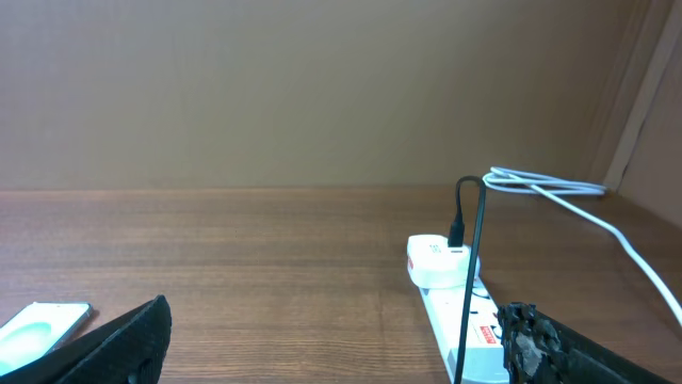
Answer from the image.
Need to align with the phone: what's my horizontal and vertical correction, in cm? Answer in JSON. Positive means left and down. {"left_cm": 28.1, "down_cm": 18.0}
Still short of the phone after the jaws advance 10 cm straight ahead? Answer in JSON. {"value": true}
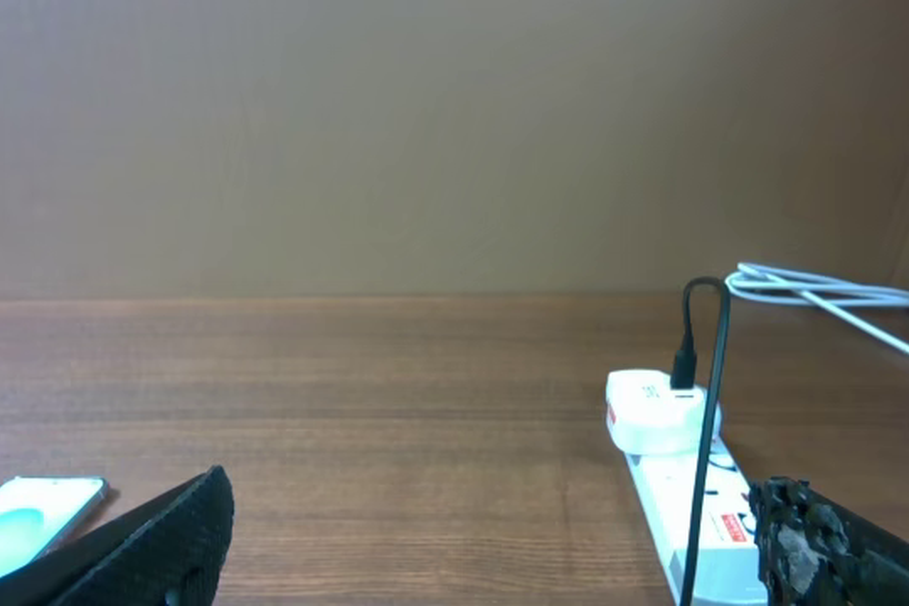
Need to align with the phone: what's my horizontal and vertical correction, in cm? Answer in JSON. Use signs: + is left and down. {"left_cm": 27.8, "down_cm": 17.8}
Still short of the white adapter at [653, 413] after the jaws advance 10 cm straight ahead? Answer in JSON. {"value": true}
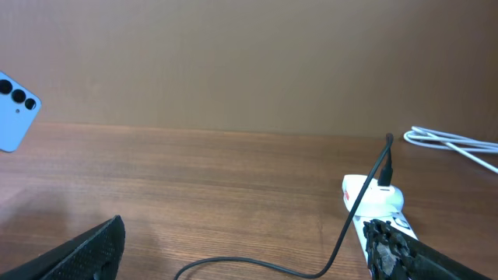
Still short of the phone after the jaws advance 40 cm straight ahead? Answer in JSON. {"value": false}
